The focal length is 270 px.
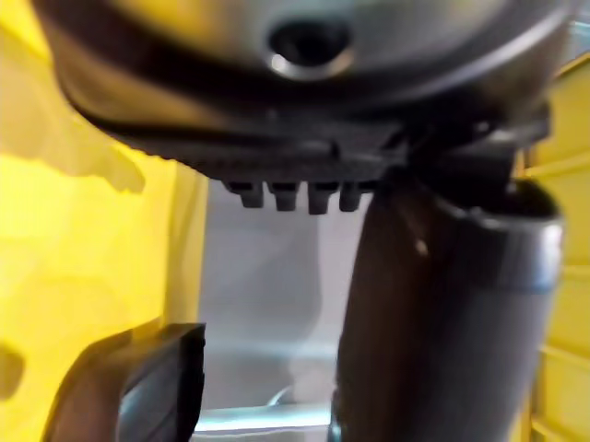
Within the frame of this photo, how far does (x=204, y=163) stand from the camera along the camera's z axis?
0.062 meters

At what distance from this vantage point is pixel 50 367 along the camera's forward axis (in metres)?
0.134

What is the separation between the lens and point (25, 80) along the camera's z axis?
0.120 m

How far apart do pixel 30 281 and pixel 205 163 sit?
0.132m

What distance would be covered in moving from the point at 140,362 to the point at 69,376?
35mm

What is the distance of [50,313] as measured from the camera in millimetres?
138

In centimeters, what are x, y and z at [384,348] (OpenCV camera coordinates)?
(1.7, 2.5, 6.1)

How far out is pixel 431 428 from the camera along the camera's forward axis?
55 millimetres

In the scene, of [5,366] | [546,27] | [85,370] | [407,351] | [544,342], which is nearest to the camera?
[546,27]

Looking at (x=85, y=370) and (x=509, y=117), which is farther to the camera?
(x=85, y=370)

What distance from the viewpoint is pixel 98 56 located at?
41 mm

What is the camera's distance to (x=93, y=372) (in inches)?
5.95

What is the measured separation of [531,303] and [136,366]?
0.640 feet

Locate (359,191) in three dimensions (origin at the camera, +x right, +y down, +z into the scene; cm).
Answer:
(1.7, -1.5, 9.1)

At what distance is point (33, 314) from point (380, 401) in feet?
0.525

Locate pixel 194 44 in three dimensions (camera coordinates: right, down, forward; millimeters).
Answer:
(-17, -28, 41)

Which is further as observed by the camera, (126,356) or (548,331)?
(548,331)

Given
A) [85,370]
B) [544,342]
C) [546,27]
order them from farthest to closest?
1. [544,342]
2. [85,370]
3. [546,27]

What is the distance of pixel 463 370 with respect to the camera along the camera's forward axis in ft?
0.167

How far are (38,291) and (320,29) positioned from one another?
0.171 m

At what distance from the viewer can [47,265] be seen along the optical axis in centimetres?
13.9

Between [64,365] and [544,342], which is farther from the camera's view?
[544,342]
